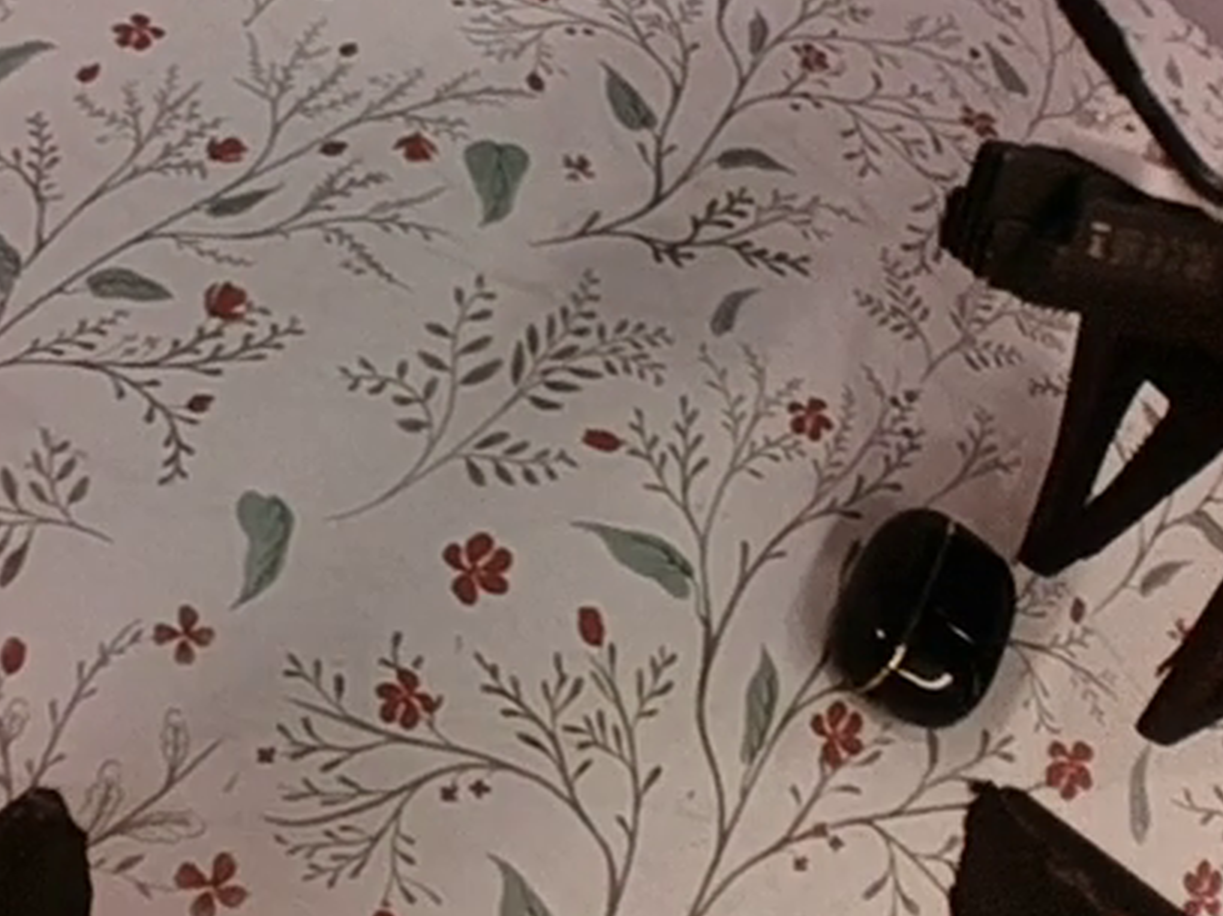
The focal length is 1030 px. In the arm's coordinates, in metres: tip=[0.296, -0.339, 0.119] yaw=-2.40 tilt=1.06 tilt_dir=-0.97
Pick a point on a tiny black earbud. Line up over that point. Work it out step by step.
Tiny black earbud: pixel (927, 602)
Going straight down, the gripper lands at: (388, 907)
Gap right in the picture: about 0.121 m
Gap up in the picture: about 0.065 m
Picture right, in the arm's axes = (cos(yaw), sin(yaw)) = (cos(-2.40), sin(-2.40)) = (-0.737, -0.675)
Picture up, in the arm's axes = (-sin(yaw), cos(yaw)) = (0.675, -0.737)
Move = gap right * picture right + gap up * picture up = 0.121 * (-0.737, -0.675) + 0.065 * (0.675, -0.737) = (-0.045, -0.130) m
Goal = tip + move = (0.296, -0.339) + (-0.045, -0.130) = (0.251, -0.469) m
Distance to move = sqrt((-0.045)^2 + (-0.130)^2) = 0.138 m
Lined up to begin with (within 0.02 m)? 0.138 >= 0.02, so no
